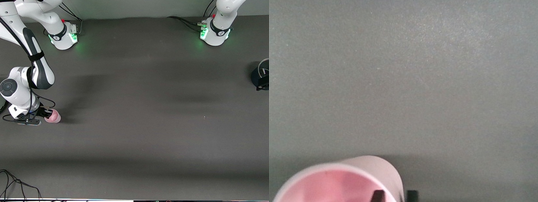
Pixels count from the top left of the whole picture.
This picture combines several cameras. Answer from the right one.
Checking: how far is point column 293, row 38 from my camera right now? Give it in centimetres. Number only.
20.9
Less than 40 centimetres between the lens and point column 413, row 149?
Yes.
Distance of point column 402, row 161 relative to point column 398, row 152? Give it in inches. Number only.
0.3
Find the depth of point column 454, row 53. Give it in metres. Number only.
0.218
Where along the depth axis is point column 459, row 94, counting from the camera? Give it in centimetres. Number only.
21.8
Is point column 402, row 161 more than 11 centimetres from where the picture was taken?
Yes.
